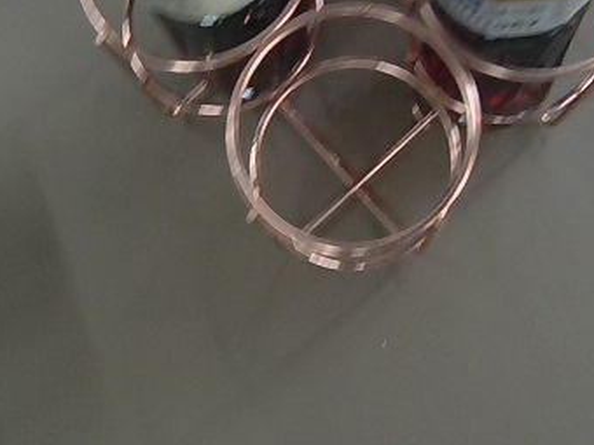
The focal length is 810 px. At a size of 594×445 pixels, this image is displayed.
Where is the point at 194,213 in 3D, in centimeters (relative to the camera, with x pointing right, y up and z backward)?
(-4.8, 0.4, -38.5)

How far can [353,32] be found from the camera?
1.280 feet

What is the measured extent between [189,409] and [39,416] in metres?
0.068

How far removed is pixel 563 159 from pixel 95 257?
22.5 centimetres

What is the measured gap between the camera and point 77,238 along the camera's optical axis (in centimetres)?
38.6

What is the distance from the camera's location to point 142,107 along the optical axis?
0.391 m

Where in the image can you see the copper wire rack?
[355,156]

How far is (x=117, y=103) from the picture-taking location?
0.391 m

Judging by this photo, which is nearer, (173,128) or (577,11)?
(577,11)

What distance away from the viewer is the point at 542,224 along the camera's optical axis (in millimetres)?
378

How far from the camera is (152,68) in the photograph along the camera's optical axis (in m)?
0.392

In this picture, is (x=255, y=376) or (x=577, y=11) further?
(x=255, y=376)

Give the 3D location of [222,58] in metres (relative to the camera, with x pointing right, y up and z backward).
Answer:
(-0.032, 0.071, -0.350)

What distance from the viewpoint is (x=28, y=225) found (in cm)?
38.7

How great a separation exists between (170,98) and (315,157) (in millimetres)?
76

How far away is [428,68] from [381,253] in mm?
89

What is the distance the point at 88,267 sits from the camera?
0.385 m
